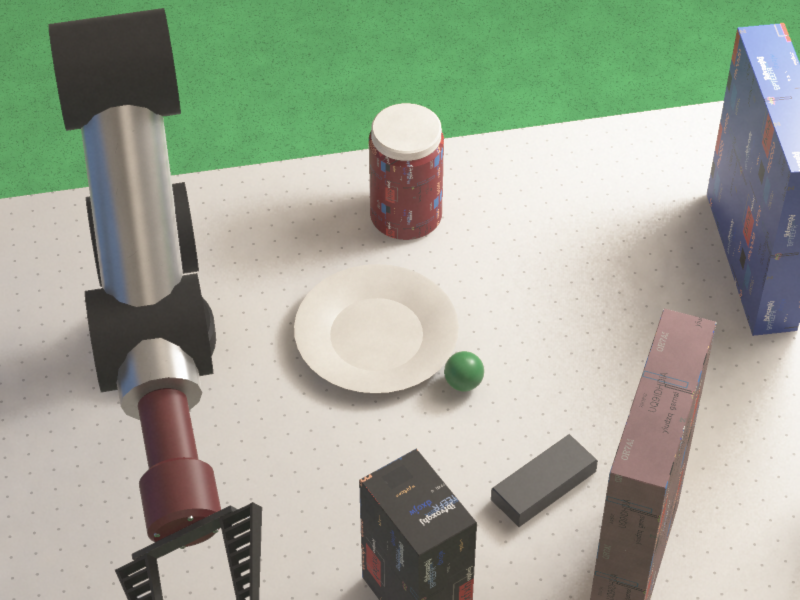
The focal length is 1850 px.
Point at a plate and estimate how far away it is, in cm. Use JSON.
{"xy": [376, 328], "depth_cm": 202.3}
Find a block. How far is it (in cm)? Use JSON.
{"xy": [543, 480], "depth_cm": 187.3}
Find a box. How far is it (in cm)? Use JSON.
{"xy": [415, 534], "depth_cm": 165.7}
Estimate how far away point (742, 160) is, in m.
1.986
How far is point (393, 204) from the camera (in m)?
2.059
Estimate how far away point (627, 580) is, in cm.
166.4
